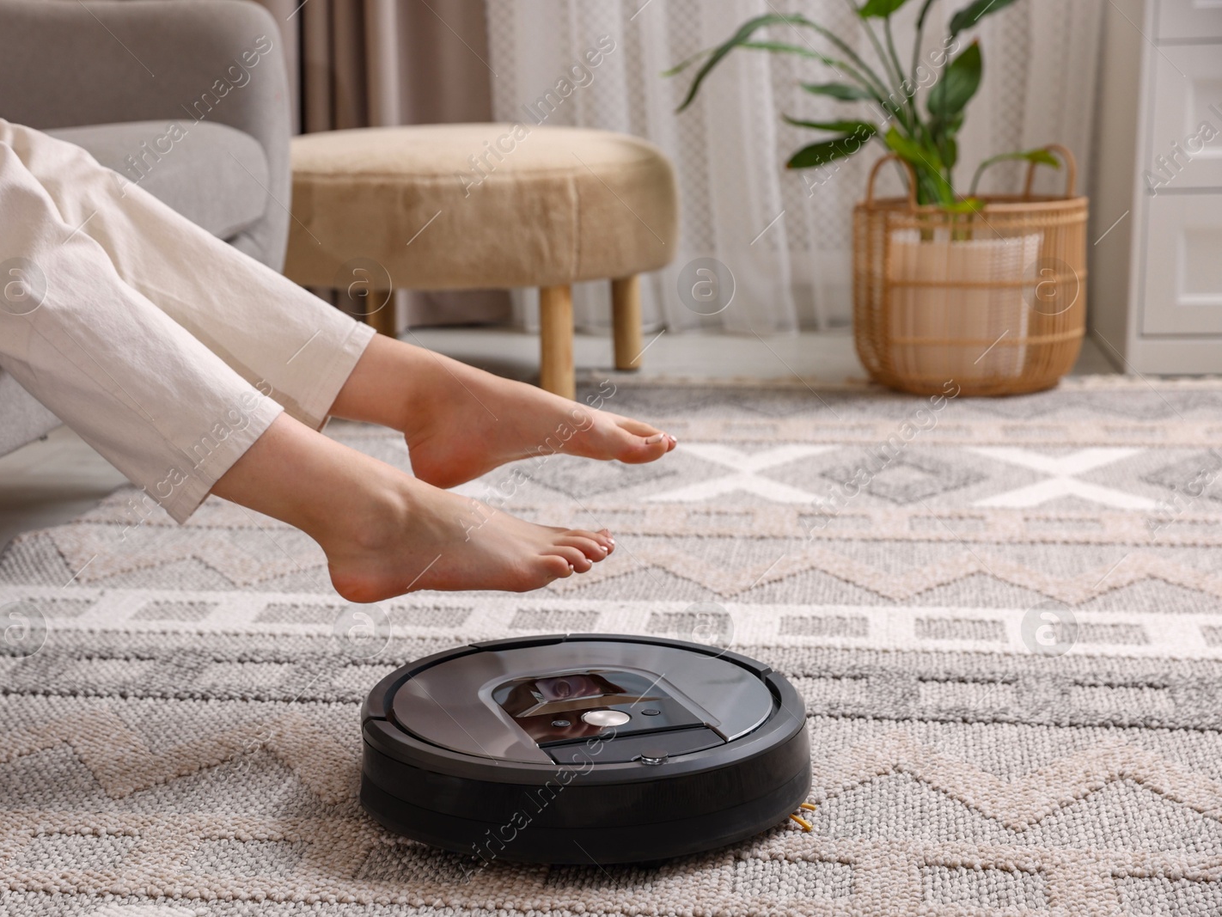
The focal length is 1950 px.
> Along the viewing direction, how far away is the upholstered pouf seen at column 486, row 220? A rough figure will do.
approx. 271 cm
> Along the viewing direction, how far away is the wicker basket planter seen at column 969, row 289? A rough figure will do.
approx. 281 cm
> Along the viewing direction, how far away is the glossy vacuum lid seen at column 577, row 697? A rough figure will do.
approx. 157 cm
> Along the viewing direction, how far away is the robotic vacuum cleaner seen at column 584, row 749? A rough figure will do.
approx. 149 cm
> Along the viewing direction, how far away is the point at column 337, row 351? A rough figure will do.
approx. 173 cm
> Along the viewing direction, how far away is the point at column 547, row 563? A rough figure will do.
approx. 161 cm
